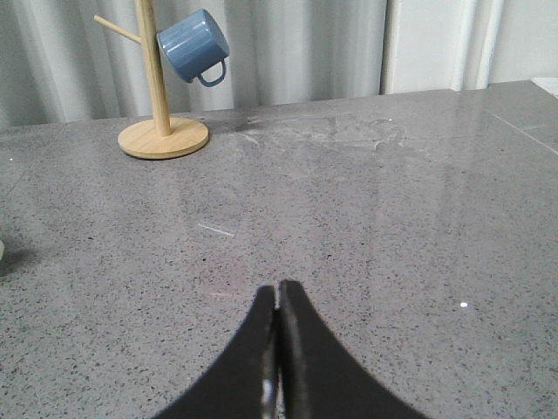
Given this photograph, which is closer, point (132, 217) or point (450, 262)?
point (450, 262)

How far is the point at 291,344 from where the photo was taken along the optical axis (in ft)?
0.279

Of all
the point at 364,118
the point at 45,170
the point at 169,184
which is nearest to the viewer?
the point at 169,184

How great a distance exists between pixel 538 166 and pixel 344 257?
0.991 feet

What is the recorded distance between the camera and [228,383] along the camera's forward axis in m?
0.070

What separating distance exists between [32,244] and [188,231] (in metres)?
0.151

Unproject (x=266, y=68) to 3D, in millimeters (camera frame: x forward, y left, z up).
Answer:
(761, 18, 231)

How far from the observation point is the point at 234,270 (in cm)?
37.9

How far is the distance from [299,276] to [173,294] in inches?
4.20

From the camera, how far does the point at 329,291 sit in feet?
1.151

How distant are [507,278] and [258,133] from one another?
1.305ft

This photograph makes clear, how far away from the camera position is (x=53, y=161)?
23.34 inches

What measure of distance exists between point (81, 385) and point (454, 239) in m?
0.330

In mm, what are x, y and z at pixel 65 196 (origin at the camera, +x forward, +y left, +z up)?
(505, 246, 3)

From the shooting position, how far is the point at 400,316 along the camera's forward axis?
326mm

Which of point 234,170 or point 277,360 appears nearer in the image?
point 277,360

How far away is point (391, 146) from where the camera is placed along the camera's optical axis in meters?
0.590

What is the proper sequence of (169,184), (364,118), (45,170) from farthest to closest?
(364,118) → (45,170) → (169,184)

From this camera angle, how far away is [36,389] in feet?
0.933

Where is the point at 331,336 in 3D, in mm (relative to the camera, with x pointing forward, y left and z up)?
(84, -11, -27)

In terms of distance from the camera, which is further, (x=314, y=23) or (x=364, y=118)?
(x=314, y=23)

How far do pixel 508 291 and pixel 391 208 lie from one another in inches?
5.64

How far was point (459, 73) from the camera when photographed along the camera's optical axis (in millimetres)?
765
